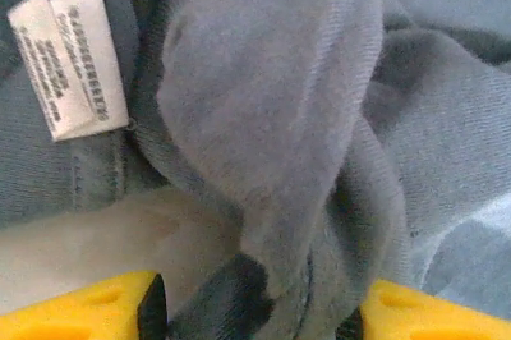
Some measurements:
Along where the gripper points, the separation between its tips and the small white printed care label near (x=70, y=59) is 1.9 centimetres.
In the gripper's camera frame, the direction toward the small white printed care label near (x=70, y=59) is up.
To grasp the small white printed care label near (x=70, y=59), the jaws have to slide left.
